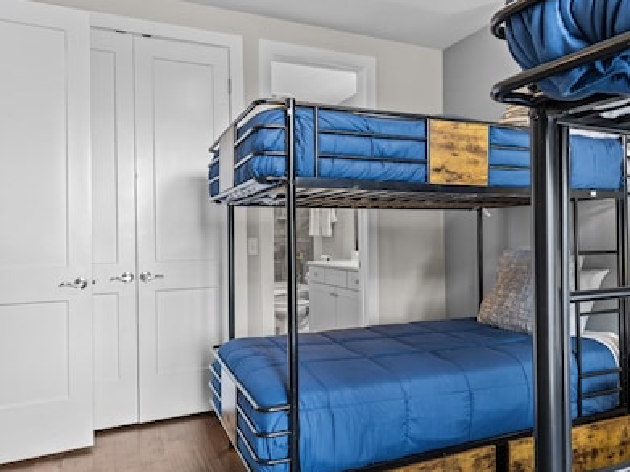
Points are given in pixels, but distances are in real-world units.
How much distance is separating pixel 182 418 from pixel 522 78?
10.3 feet

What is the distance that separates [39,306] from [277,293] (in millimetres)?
3406

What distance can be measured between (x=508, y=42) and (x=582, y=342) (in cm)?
218

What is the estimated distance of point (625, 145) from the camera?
8.40ft

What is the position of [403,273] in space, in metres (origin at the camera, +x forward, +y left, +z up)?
(3.96, -0.70, -0.29)

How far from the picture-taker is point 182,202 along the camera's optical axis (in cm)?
324

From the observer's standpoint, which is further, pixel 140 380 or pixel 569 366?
pixel 140 380

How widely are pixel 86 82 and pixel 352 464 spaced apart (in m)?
2.38

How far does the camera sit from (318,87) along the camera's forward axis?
498cm

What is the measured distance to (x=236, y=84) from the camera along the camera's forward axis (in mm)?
3350

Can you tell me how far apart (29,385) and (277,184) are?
185 centimetres

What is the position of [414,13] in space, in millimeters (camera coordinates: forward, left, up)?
(3401, -680, 1519)

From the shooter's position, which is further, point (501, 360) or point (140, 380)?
point (140, 380)

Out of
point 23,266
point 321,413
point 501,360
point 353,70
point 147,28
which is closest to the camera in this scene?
point 321,413

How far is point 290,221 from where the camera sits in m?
1.86

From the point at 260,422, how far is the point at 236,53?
2.48 metres

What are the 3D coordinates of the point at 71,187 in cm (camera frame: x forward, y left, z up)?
(272, 133, 27)

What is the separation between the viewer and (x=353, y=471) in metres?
1.82

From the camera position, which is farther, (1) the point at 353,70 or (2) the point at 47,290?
(1) the point at 353,70

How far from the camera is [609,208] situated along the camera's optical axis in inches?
110

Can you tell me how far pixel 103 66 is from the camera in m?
3.02

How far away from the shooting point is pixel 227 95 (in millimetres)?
3344

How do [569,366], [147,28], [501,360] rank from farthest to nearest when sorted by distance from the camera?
[147,28] → [501,360] → [569,366]
